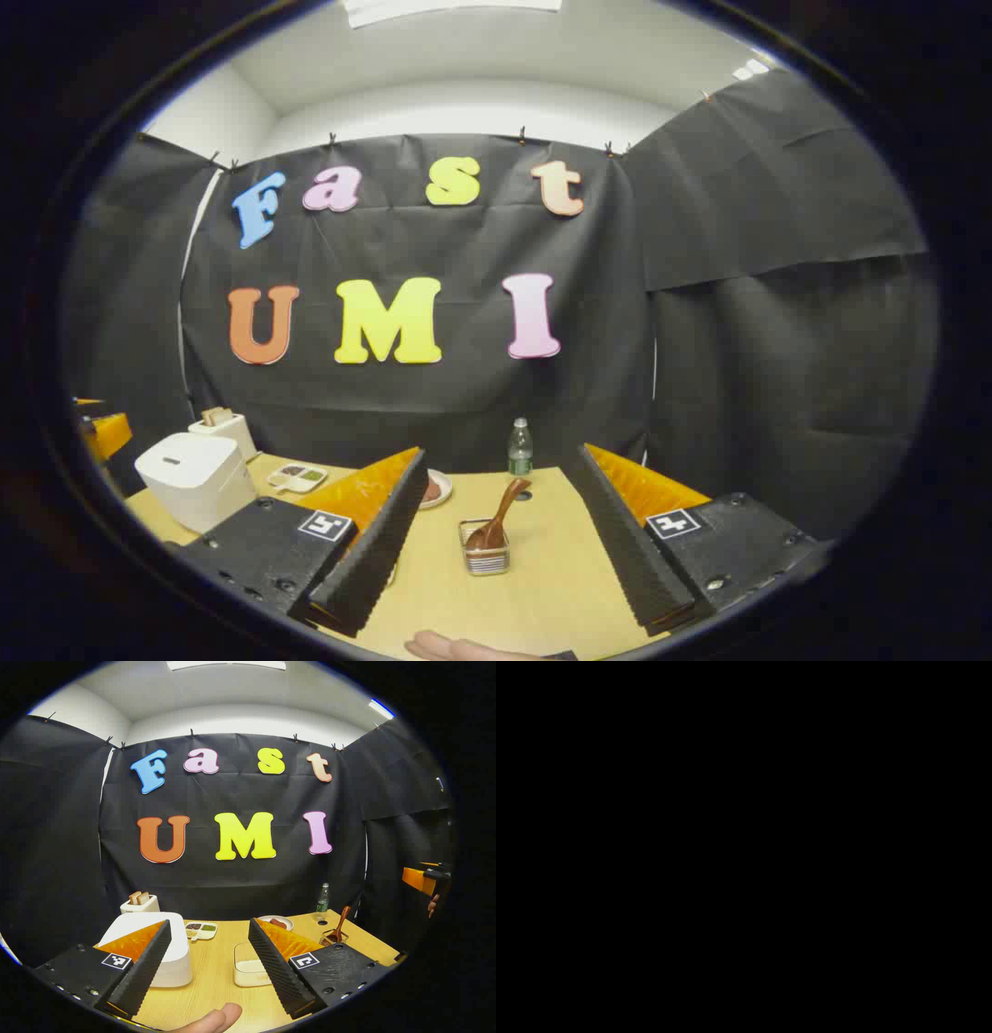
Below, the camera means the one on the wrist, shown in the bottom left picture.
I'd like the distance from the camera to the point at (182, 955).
The camera is separated from the point at (182, 955) by 25.0 cm.

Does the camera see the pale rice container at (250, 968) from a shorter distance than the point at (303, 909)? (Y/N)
Y

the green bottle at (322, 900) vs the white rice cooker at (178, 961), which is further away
Ranking the green bottle at (322, 900) and the white rice cooker at (178, 961) by depth, the farther comes out as the green bottle.

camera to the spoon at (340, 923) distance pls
The depth of the spoon at (340, 923) is 46.2 cm.

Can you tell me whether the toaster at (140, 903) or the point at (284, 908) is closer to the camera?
Between the point at (284, 908) and the toaster at (140, 903), the nearer to the camera turns out to be the toaster at (140, 903).

